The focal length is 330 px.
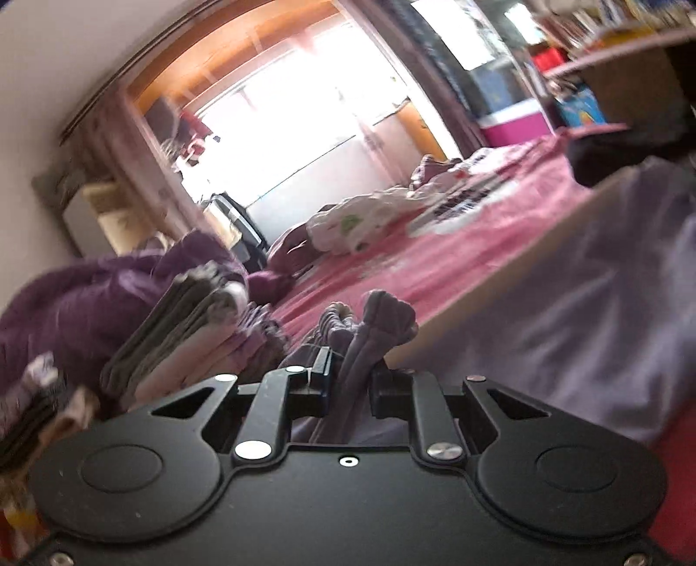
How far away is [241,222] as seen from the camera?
2723 millimetres

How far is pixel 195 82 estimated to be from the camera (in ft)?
8.522

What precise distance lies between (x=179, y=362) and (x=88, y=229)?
1.859 metres

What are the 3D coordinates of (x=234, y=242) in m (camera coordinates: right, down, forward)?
(-0.985, -0.326, 2.634)

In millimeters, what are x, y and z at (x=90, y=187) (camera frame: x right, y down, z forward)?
(-1671, -599, 1522)

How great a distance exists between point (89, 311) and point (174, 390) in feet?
1.219

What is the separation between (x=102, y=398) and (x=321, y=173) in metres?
3.061

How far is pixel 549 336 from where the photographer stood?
0.563ft

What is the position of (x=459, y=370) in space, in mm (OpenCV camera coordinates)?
(72, 59, 199)

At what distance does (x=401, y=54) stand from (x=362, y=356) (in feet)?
7.310

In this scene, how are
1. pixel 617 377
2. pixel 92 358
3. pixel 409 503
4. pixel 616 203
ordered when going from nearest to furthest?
pixel 409 503 → pixel 617 377 → pixel 616 203 → pixel 92 358

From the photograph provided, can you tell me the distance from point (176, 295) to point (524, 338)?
378 mm

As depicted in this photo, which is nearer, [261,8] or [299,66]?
[261,8]

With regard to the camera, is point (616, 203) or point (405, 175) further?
point (405, 175)

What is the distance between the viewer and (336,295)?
518 mm

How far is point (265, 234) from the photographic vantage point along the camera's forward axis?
312.5cm

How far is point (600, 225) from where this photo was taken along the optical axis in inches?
7.39

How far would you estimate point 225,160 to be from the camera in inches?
120.15

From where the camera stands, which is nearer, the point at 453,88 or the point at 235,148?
the point at 453,88

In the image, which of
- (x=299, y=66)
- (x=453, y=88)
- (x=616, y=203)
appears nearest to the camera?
(x=616, y=203)

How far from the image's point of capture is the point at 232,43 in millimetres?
2354

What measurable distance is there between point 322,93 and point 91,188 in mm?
2434

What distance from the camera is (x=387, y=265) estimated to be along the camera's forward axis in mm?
501
